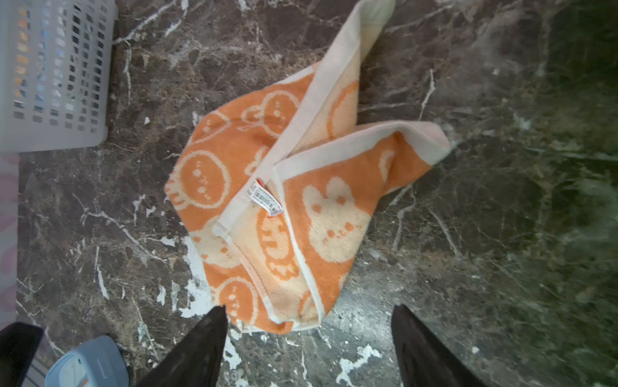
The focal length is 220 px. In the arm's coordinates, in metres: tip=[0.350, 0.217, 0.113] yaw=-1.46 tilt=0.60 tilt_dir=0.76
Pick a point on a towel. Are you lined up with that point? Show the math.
Towel: at (282, 176)
Going straight down, the gripper lands at: (345, 261)
Error right in the picture ≈ -0.042 m
Error up in the picture ≈ 0.063 m
Picture right, in the arm's axes = (cos(yaw), sin(yaw)) = (cos(-1.46), sin(-1.46)) = (0.111, -0.994)
Picture up, in the arm's axes = (-sin(yaw), cos(yaw)) = (0.994, 0.111)
Move = error right · picture right + error up · picture up = -0.042 · (0.111, -0.994) + 0.063 · (0.994, 0.111) = (0.058, 0.049) m
Goal = tip + move = (0.350, 0.217) + (0.058, 0.049) = (0.408, 0.266) m
Distance to move = √(0.058² + 0.049²) = 0.076 m
Lined up (within 0.02 m)? 0.076 ≥ 0.02, so no
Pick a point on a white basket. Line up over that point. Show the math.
White basket: at (54, 34)
Going straight down, the gripper lands at: (345, 261)
Error right in the picture ≈ -0.309 m
Error up in the picture ≈ 0.215 m
Picture right, in the arm's axes = (cos(yaw), sin(yaw)) = (cos(-1.46), sin(-1.46)) = (0.111, -0.994)
Picture up, in the arm's axes = (-sin(yaw), cos(yaw)) = (0.994, 0.111)
Move = error right · picture right + error up · picture up = -0.309 · (0.111, -0.994) + 0.215 · (0.994, 0.111) = (0.179, 0.331) m
Goal = tip + move = (0.350, 0.217) + (0.179, 0.331) = (0.529, 0.548) m
Distance to move = √(0.179² + 0.331²) = 0.376 m
Lined up already (within 0.02 m)? 0.376 ≥ 0.02, so no
